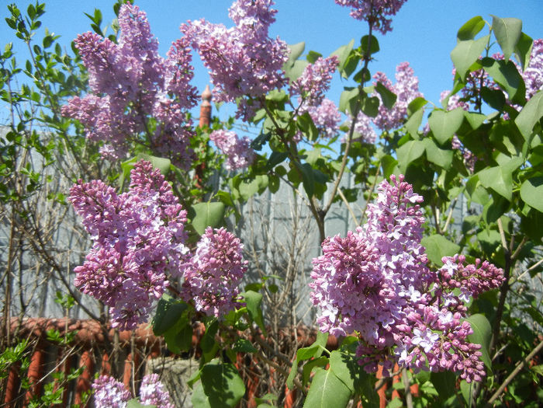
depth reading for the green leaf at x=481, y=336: 49 cm
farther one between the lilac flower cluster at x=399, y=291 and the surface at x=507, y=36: the surface at x=507, y=36
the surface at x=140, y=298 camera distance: 49 cm
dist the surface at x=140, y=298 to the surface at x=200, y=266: 6 cm
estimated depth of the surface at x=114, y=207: 49 cm
